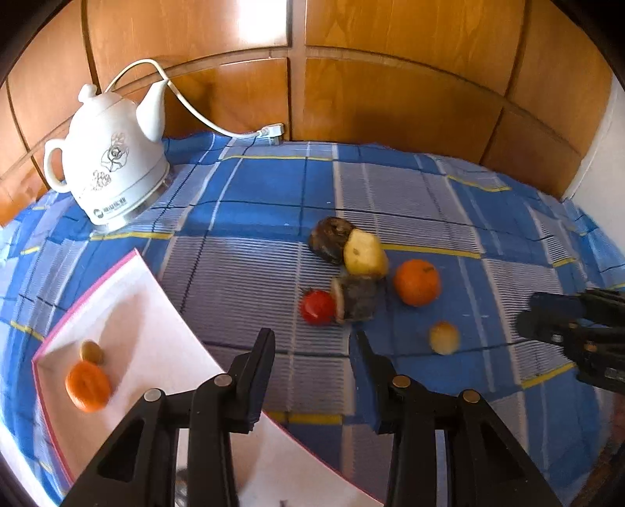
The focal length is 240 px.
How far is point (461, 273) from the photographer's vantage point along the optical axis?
0.21m

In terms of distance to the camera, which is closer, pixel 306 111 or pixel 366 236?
pixel 366 236

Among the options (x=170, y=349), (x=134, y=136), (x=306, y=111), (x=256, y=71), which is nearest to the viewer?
(x=170, y=349)

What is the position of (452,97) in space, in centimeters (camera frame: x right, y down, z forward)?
(23.9, -29.5, 27.0)

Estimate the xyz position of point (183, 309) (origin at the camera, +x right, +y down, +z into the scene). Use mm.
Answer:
(-105, 31, 177)

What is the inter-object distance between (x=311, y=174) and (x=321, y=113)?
0.14 m

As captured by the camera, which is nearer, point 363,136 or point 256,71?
point 256,71

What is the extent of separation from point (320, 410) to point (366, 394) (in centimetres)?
7.9

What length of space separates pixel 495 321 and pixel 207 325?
264mm

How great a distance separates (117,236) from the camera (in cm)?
22.5

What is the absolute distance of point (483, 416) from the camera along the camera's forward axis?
51mm

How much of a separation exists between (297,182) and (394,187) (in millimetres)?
125

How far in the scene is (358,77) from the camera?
27.1 cm

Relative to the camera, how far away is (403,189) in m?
0.28

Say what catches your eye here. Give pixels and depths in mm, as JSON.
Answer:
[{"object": "tray", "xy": [156, 312], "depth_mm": 171}, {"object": "red fruit", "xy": [317, 307], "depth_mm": 165}]

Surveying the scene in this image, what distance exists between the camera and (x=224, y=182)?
27.3cm

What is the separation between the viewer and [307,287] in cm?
19.8

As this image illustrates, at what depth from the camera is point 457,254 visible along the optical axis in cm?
22.8
